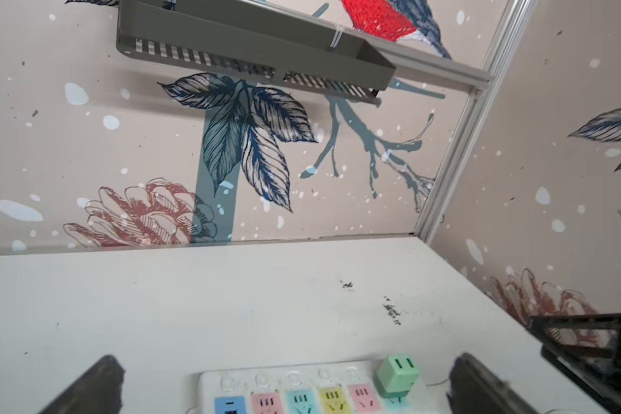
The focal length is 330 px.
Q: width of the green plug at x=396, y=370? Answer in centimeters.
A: 4.5cm
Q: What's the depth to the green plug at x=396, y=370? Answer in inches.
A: 15.9in
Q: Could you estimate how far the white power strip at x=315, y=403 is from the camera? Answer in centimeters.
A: 39.3cm
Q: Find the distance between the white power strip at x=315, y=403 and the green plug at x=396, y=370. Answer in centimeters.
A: 10.5cm
